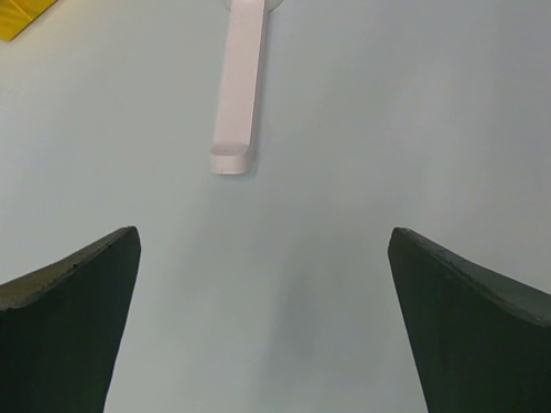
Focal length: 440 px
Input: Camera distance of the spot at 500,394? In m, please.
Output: It's 0.083 m away.
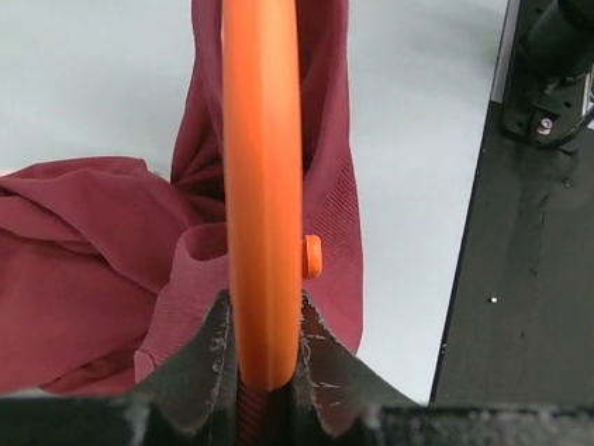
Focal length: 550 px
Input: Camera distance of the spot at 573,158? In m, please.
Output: It's 0.494 m away.
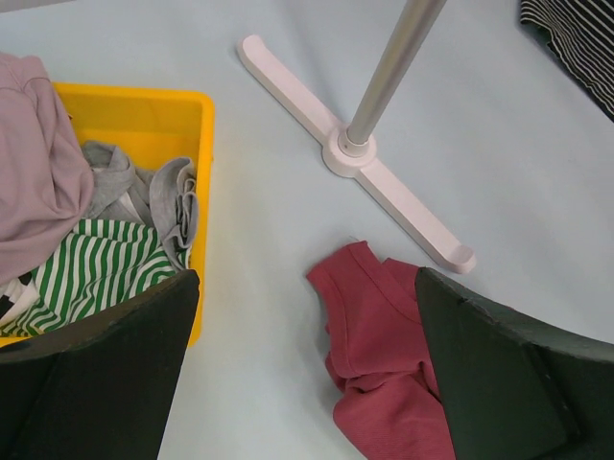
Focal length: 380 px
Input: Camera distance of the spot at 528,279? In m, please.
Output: It's 0.431 m away.
